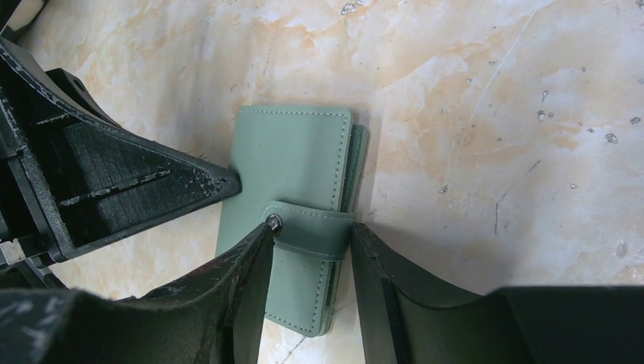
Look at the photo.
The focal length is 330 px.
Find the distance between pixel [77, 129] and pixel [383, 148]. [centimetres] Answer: 14.3
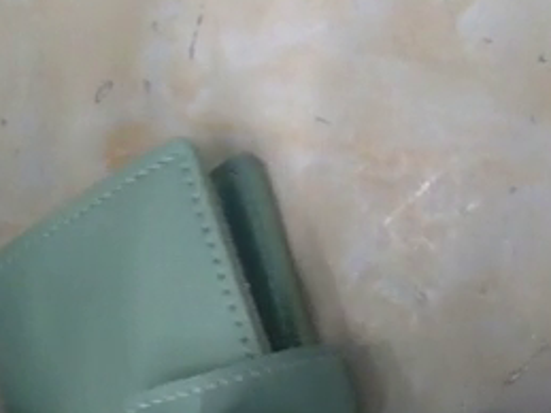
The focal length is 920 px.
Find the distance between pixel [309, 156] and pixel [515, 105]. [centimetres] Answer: 4.1
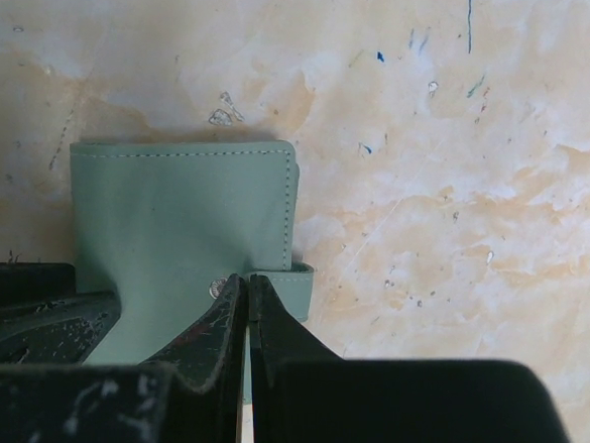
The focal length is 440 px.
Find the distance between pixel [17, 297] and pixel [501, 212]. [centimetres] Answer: 19.7
